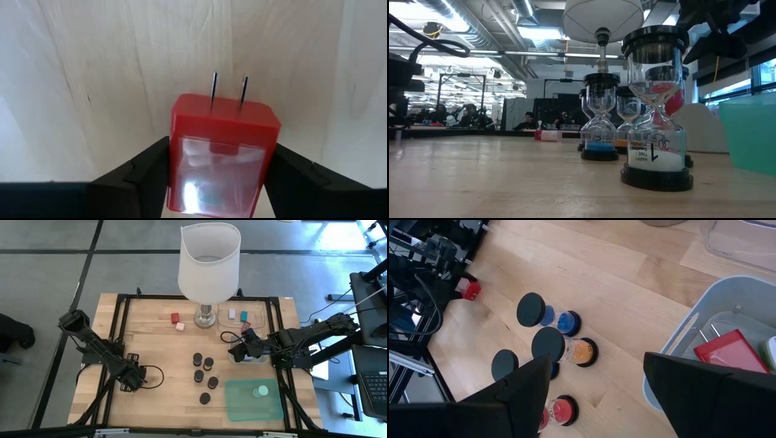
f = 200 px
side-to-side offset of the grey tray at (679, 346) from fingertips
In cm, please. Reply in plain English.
The lateral move that lines the hand up with the grey tray at (679, 346) is 9.8 centimetres to the right.
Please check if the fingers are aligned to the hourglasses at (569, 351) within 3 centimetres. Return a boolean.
false
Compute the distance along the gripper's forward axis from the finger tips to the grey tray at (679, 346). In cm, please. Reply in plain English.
The grey tray at (679, 346) lies ahead of the gripper tips, along the gripper axis, by 10.0 centimetres.
